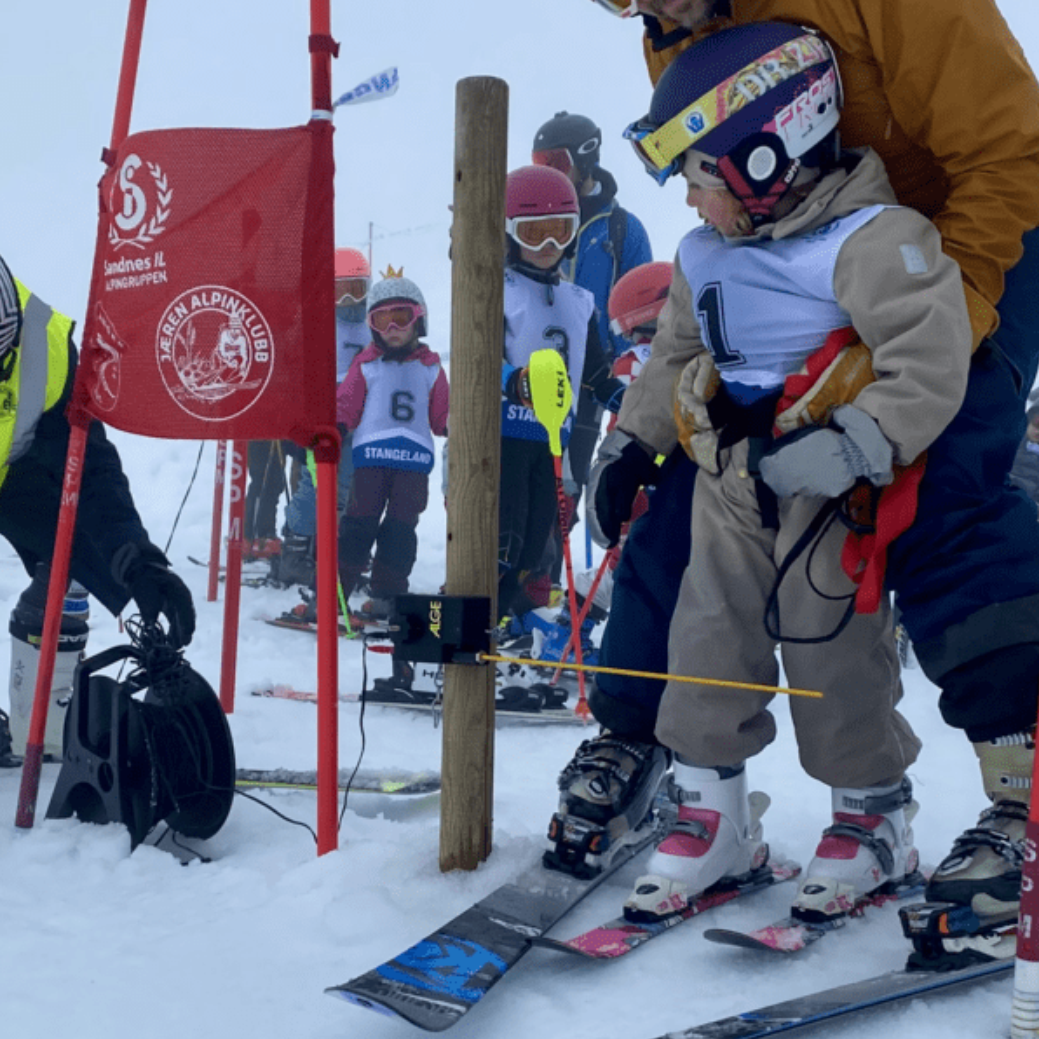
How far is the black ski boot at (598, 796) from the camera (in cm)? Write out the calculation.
Edges: (622, 738), (588, 879)
Real span: about 29.1 cm
Span in the image = sqrt((622 - 588)^2 + (879 - 738)^2) = 145 px
Focal length: about 1320 px
Depth = focal length * real span / span in the image = 1320 * 29.1 / 145 = 264.9 cm
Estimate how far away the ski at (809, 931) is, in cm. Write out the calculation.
Edges: (709, 940), (924, 878)
Real span: about 38.6 cm
Span in the image = sqrt((924 - 709)^2 + (940 - 878)^2) = 224 px
Depth = focal length * real span / span in the image = 1320 * 38.6 / 224 = 227.5 cm
